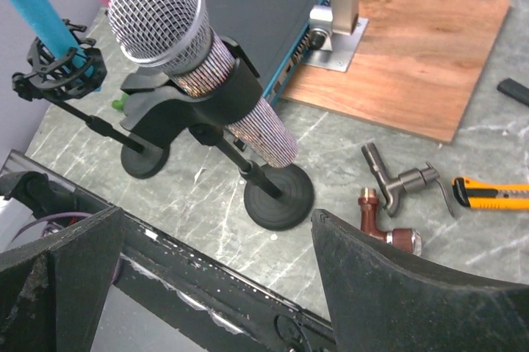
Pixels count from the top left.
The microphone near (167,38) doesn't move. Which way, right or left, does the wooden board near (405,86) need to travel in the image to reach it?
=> left
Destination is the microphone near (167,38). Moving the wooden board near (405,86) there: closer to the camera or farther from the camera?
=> closer
